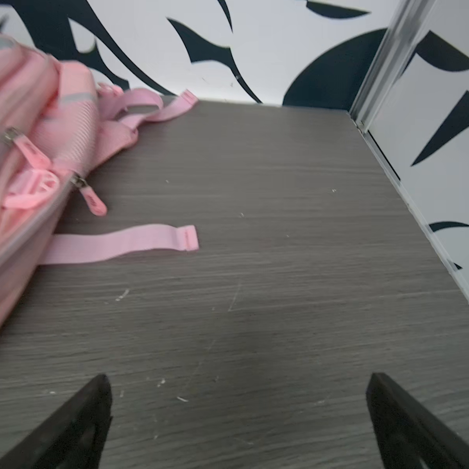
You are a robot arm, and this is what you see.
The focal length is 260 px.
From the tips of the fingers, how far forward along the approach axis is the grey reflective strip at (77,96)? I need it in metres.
0.232 metres.
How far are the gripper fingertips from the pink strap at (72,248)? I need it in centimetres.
20.1 centimetres.
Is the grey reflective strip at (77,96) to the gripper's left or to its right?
Left.
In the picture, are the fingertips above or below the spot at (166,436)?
Above.
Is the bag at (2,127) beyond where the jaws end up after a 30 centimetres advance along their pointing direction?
No.
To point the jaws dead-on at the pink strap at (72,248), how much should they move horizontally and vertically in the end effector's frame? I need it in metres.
Left by 0.145 metres and down by 0.023 metres.
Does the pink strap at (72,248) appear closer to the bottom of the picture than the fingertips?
No.
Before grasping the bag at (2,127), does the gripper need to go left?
Yes.
